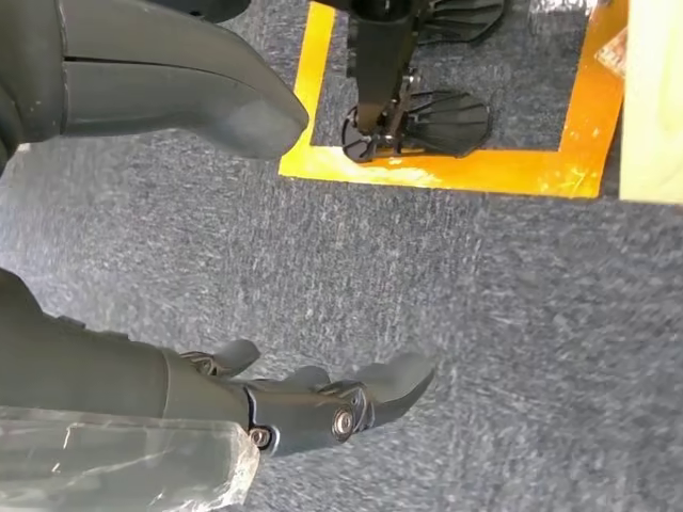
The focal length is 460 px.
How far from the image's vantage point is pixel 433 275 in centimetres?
75.8

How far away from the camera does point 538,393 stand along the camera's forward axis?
26.26 inches

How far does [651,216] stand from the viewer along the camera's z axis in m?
0.63

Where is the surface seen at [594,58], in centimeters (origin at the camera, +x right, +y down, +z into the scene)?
(35.9, -28.2, 68.2)

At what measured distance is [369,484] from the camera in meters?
0.77

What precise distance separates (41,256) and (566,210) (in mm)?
1449

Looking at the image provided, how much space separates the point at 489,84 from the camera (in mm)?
745

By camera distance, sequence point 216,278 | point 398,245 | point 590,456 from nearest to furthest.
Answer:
point 590,456 → point 398,245 → point 216,278

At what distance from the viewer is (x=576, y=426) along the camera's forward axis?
0.64 meters

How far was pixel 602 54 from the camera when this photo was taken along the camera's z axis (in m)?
0.68

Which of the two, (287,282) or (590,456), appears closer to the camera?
(590,456)

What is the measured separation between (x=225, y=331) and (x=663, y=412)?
0.75 m

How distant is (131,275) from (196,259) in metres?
0.24

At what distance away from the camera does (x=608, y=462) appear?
2.029ft

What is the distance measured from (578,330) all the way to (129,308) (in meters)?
0.99

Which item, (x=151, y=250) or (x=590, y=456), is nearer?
(x=590, y=456)

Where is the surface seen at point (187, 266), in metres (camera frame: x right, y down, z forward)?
(-0.360, 0.024, 1.046)

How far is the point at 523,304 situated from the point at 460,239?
0.14 metres

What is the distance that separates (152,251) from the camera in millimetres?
1114

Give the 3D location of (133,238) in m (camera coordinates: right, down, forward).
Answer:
(-0.540, -0.046, 1.154)

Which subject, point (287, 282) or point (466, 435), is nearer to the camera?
point (466, 435)

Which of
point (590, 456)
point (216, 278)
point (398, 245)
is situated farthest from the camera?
point (216, 278)

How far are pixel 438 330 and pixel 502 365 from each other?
0.349ft
